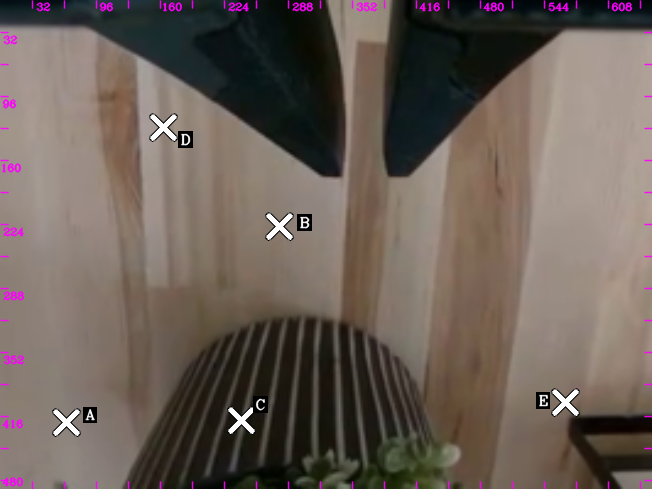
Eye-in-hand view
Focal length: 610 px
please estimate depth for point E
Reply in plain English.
Close to 30.8 centimeters.
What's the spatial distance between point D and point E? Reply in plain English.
Somewhere around 24.0 centimeters.
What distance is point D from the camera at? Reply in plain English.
I'd say 26.6 centimeters.
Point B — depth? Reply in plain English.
The camera is 27.9 centimeters from point B.
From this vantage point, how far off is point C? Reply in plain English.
About 20.7 centimeters from the camera.
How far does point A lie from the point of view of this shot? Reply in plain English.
Close to 30.9 centimeters.
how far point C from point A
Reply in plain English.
They're about 14.2 centimeters apart.
